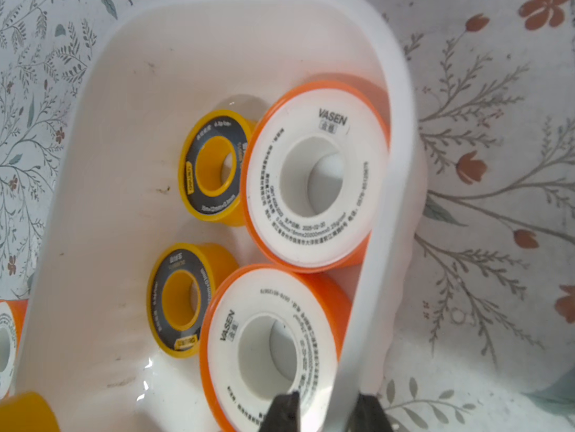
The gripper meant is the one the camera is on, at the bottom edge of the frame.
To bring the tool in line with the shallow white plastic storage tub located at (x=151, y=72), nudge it left.
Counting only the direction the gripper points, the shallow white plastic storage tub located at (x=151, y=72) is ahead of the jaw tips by 116 mm.
